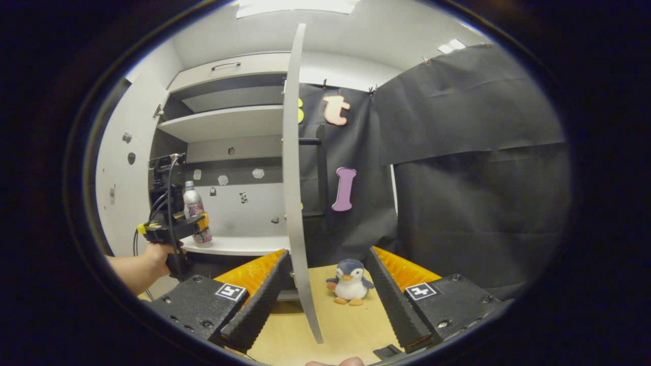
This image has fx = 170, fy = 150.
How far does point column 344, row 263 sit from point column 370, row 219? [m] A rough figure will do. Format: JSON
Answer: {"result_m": 0.58}
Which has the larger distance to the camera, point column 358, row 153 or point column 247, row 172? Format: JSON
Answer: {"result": "point column 358, row 153"}
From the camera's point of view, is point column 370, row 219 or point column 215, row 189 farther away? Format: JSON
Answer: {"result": "point column 370, row 219"}
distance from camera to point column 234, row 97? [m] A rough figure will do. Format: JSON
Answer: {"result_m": 0.50}
